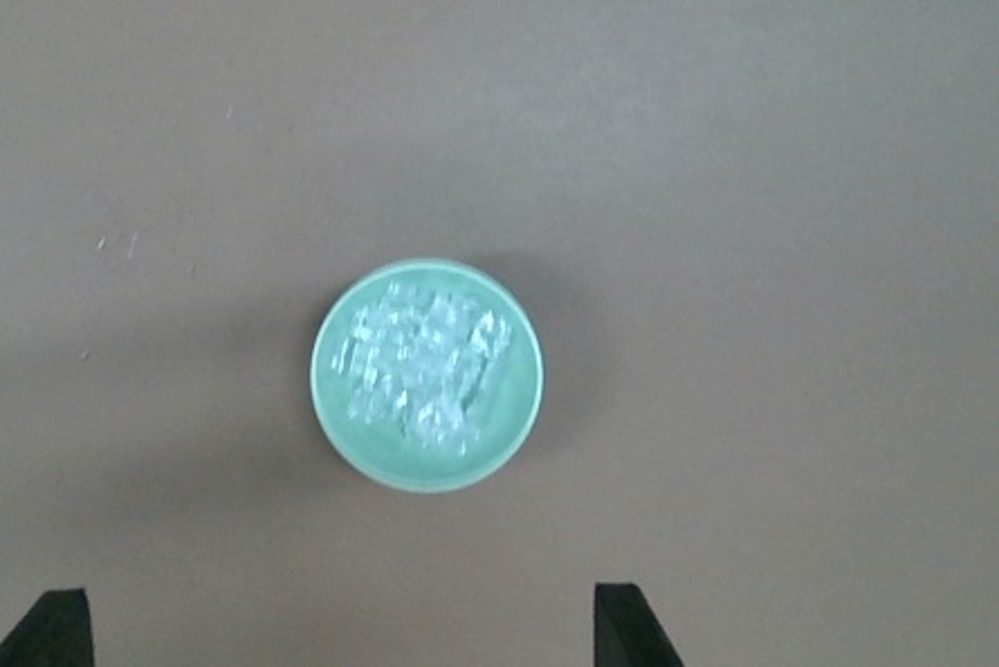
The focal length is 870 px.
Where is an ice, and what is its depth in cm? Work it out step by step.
Pixel: (423, 351)
Edges: (343, 340), (493, 387)
Size in pixels = √((493 - 343)² + (387 - 340)²) = 157 px
True size ≈ 9.5 cm
Depth = focal length × true size / size in pixels = 870 × 9.5 / 157 = 52.6 cm
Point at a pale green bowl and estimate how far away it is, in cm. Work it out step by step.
Pixel: (411, 468)
Edges: (310, 376), (542, 376)
Size in pixels = 542 - 310 = 232 px
True size ≈ 13.8 cm
Depth = focal length × true size / size in pixels = 870 × 13.8 / 232 = 51.8 cm
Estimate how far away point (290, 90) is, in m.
0.55
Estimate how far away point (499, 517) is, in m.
0.56
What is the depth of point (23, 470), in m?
0.58
